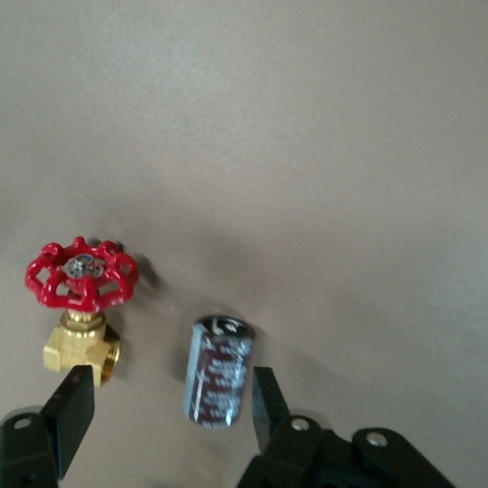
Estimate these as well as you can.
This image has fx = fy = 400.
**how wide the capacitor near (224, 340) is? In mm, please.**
28

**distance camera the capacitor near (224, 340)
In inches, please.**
7.1

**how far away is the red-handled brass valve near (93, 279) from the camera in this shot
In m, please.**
0.175

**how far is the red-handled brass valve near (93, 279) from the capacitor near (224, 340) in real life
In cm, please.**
6.5

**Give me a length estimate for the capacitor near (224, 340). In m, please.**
0.053

